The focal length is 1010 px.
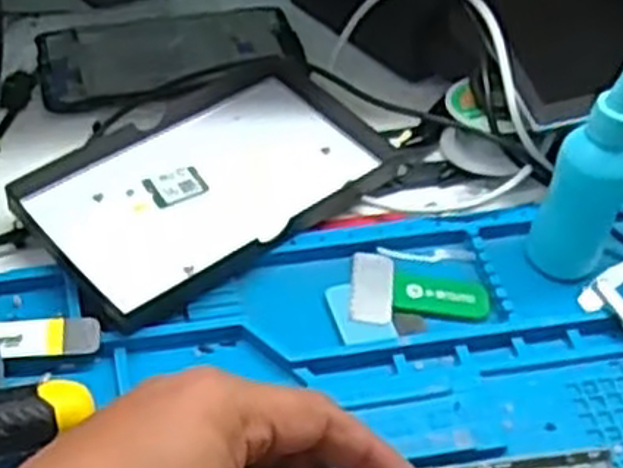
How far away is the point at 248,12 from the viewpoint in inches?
25.05

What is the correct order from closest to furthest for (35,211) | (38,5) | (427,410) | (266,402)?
(266,402) → (427,410) → (35,211) → (38,5)

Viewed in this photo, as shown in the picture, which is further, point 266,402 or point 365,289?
point 365,289

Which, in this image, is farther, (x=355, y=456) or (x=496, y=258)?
(x=496, y=258)

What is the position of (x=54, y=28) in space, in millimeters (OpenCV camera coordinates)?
(-159, -127, 621)

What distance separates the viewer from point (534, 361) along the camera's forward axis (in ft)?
1.537

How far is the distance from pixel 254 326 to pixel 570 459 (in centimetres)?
14.8

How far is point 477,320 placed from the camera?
485mm

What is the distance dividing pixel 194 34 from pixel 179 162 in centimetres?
12.0

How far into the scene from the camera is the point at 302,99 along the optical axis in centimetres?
56.8

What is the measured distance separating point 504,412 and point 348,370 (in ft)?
0.231

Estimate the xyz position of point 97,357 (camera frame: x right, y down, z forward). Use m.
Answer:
(-0.096, 0.055, 0.445)

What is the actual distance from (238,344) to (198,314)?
2.4 cm

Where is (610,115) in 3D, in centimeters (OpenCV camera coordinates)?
(12.7, -5.0, 45.2)

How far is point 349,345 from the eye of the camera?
1.525 feet

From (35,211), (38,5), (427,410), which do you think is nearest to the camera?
(427,410)

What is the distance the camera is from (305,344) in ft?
1.517

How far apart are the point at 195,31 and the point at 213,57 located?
0.022 meters

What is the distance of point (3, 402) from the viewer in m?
0.390

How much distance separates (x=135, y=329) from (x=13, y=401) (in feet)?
0.243

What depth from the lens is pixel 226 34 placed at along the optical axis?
621 mm

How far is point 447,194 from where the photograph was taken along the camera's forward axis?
54.4 centimetres

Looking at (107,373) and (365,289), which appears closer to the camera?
(107,373)
